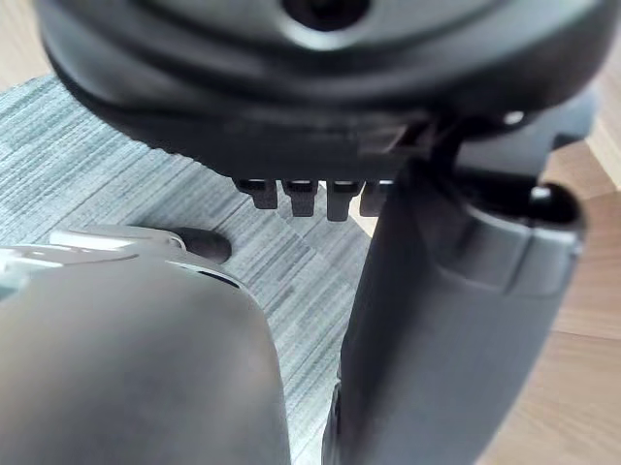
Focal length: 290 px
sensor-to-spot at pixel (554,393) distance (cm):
41.0
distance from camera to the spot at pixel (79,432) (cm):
8.3
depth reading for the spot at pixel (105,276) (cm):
14.8
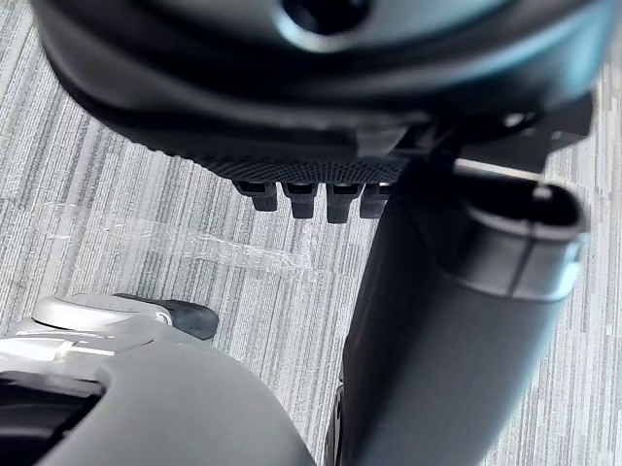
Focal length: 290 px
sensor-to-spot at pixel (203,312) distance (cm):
54.8
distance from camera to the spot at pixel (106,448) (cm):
6.1
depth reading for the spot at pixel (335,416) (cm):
7.1
